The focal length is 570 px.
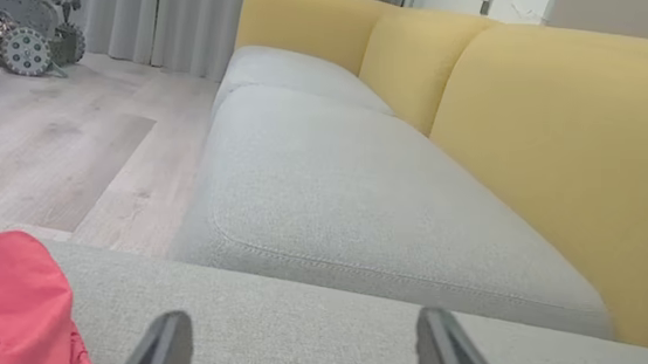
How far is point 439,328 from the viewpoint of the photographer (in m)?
0.10

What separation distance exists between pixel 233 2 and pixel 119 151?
188.1 centimetres

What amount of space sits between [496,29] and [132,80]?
6.562 ft

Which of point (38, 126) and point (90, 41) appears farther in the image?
point (90, 41)

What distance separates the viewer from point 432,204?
85.3 centimetres

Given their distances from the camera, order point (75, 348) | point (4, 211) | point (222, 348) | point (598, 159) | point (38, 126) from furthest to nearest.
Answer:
point (38, 126)
point (4, 211)
point (598, 159)
point (222, 348)
point (75, 348)

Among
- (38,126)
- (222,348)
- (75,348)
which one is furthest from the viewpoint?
(38,126)

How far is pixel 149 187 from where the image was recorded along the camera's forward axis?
1619mm

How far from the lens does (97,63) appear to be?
3.15 meters

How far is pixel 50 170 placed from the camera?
1.56 meters

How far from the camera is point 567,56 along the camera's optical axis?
114.0cm

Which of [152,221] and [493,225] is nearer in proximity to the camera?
[493,225]

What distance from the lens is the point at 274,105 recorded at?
1328 millimetres

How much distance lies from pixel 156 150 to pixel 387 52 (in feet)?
3.29

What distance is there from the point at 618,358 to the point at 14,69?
8.656ft

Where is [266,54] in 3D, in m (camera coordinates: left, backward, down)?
(0.237, -2.411, -0.506)

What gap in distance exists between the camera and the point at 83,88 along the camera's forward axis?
2549 mm

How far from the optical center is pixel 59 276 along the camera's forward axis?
296 millimetres

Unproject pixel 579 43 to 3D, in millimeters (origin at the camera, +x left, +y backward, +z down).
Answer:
(-483, -1153, -258)

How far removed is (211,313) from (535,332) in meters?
0.29

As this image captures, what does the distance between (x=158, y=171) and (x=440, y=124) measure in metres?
0.85

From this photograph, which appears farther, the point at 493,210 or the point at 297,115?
the point at 297,115

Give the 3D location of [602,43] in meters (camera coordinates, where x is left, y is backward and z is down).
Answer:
(-0.508, -1.110, -0.248)
